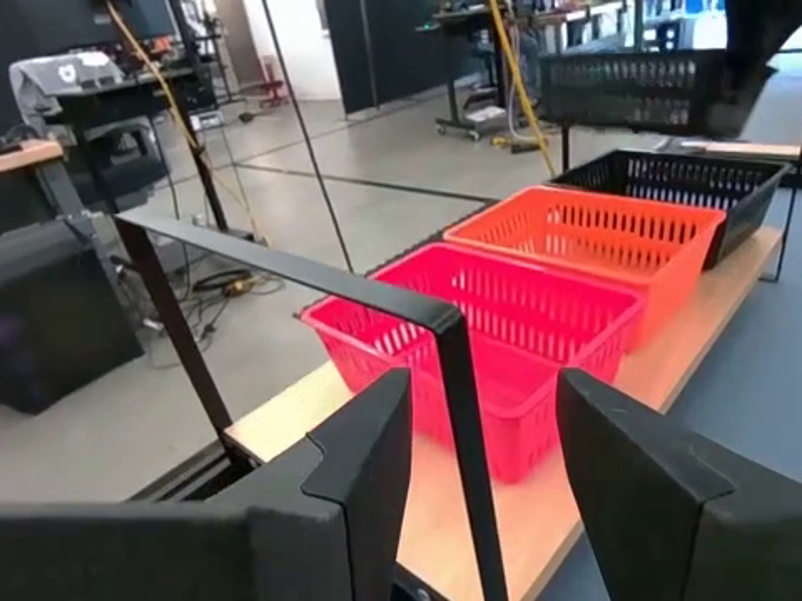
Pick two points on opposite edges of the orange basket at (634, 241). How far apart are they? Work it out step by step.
Physical size ≈ 14.6 cm
Opposite edges: (525, 190), (693, 290)
Size in pixels = √((693 − 525)² + (290 − 190)²) = 196 px
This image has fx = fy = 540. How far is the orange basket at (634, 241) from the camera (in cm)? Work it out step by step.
Distance from the camera = focal length × physical size ÷ size in pixels = 540 × 14.6 ÷ 196 = 40.2 cm
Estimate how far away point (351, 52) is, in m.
4.705
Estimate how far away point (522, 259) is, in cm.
34.7
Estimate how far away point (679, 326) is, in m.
0.343
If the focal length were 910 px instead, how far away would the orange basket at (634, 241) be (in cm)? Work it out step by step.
Distance from the camera = focal length × physical size ÷ size in pixels = 910 × 14.6 ÷ 196 = 67.8 cm
